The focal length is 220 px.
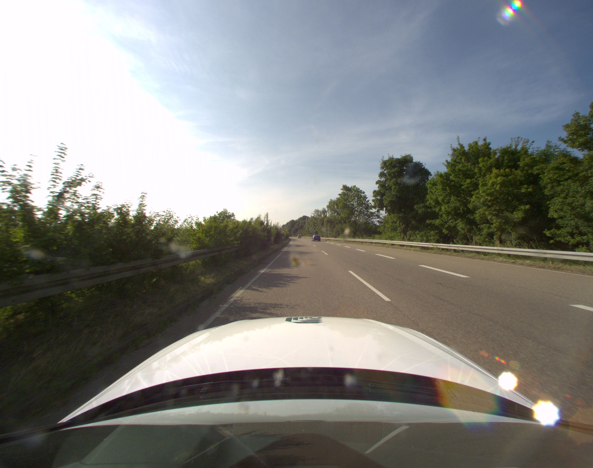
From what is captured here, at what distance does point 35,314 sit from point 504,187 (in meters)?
19.5

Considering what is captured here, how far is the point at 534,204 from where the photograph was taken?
13.2 m

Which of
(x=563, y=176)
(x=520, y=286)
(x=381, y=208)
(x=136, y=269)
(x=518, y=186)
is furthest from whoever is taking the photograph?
(x=381, y=208)

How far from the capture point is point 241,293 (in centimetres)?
596

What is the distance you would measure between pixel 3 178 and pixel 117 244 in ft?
5.12

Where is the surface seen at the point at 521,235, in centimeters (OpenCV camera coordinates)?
(1329, 20, 1335)

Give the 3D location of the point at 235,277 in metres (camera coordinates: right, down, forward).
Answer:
(-2.29, 1.54, 7.80)

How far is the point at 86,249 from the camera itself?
10.9 feet

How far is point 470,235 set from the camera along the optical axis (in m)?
19.3

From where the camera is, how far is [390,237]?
102 ft

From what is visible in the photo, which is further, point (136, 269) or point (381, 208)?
point (381, 208)

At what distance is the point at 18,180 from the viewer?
10.00 feet

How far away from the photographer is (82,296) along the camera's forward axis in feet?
11.7

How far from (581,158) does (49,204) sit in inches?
651

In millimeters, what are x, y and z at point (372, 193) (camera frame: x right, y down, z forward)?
(8816, -4790, 27179)

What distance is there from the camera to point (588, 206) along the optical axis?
30.5ft

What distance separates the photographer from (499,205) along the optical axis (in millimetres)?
13755

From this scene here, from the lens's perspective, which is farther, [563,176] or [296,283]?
[563,176]

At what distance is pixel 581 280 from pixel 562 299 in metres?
3.35

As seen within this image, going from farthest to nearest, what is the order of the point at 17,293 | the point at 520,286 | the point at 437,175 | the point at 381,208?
the point at 381,208
the point at 437,175
the point at 520,286
the point at 17,293

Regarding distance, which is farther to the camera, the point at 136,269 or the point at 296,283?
the point at 296,283

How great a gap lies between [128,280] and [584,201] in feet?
53.8

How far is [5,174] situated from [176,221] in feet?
10.3
